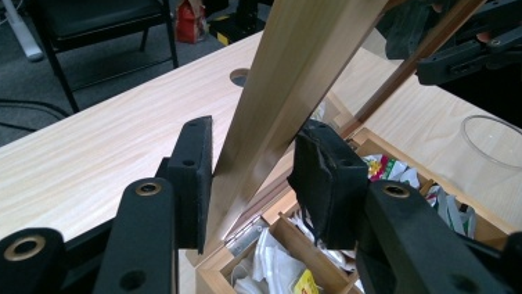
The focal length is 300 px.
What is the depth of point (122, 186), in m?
0.34
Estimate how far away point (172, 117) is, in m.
0.42
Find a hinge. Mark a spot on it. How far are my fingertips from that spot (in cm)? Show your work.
Where the fingertips would meet: at (255, 147), depth ≈ 11.4 cm
Hinge: at (241, 240), depth ≈ 23.1 cm
Forward = object depth - fingertip depth = 23.1 - 11.4 = 11.7 cm
Right of the fingertips ≈ -0.1 cm
Down from the fingertips ≈ 7.9 cm
Distance = √(forward² + right² + down²) = √(11.7² + (-0.1)² + 7.9²) = 14.1 cm
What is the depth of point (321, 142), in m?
0.09
